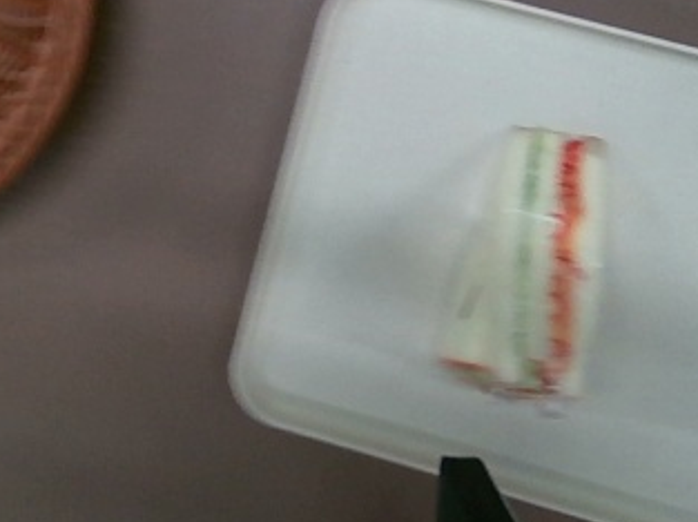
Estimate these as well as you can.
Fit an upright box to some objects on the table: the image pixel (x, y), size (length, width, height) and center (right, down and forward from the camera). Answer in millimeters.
1. clear plastic object: [522, 315]; [145, 57, 97]; [89, 8, 447] mm

